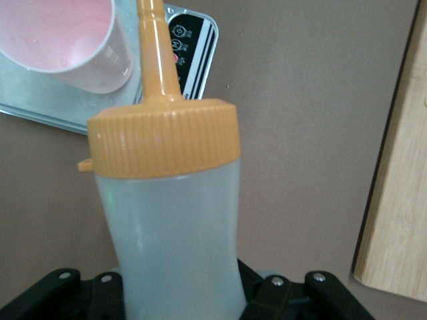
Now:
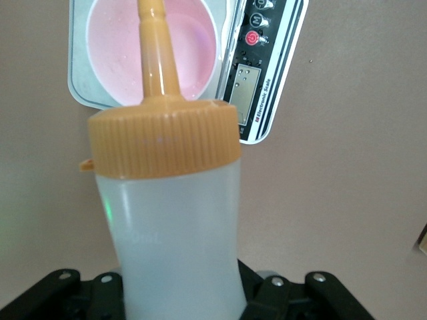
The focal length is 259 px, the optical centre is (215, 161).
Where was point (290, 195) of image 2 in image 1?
hidden
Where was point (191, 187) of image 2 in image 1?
moved
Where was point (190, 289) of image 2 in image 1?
moved
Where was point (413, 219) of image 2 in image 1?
[341, 244]
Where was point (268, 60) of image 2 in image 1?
[186, 77]
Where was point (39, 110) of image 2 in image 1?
out of view
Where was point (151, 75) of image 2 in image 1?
moved
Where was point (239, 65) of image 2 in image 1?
hidden
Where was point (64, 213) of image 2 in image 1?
out of view
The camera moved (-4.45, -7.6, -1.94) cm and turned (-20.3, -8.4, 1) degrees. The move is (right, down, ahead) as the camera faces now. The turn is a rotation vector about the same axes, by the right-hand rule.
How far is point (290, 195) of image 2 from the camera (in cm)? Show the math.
Same point in image 1: hidden, so can't triangulate
Depth by eye: about 29.5 cm
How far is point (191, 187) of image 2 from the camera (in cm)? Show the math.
Same point in image 1: it moved, so can't triangulate
Depth by eye: about 7.8 cm
